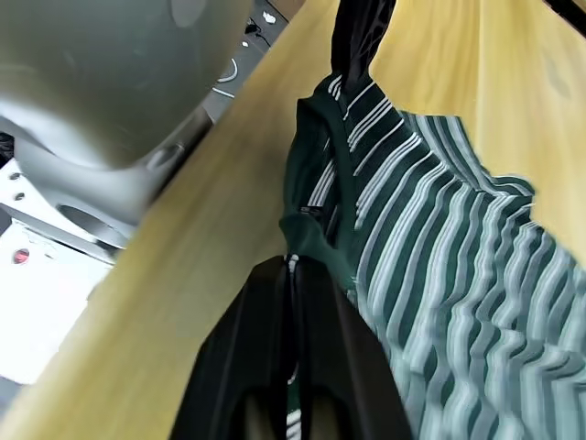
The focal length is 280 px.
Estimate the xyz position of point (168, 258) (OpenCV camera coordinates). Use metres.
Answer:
(-0.070, 0.011, 0.157)

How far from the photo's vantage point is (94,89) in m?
0.081

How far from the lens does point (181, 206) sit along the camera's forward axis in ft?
0.555

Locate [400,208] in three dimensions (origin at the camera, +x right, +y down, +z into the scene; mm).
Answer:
(80, -22, 206)

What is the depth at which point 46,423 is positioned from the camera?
115 mm

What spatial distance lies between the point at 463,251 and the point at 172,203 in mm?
210

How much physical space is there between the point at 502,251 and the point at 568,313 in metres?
0.073

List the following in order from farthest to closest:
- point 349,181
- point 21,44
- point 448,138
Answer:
point 448,138
point 349,181
point 21,44

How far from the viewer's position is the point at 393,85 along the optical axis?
28.4 centimetres

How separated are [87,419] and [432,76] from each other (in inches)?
16.33

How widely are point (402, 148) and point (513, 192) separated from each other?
0.127 metres

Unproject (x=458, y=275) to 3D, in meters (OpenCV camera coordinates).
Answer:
(0.119, 0.027, 0.201)

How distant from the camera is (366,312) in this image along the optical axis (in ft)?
0.550

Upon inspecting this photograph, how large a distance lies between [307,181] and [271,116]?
0.070 m

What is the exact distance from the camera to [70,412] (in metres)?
0.118

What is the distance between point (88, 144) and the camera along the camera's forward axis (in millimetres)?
97

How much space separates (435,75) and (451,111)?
0.171ft

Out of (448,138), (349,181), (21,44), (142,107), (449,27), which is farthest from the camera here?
(449,27)

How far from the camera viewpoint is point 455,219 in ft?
0.731

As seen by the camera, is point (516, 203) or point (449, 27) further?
point (449, 27)

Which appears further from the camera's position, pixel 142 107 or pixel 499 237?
pixel 499 237

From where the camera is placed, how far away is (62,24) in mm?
64

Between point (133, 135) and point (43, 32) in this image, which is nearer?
point (43, 32)
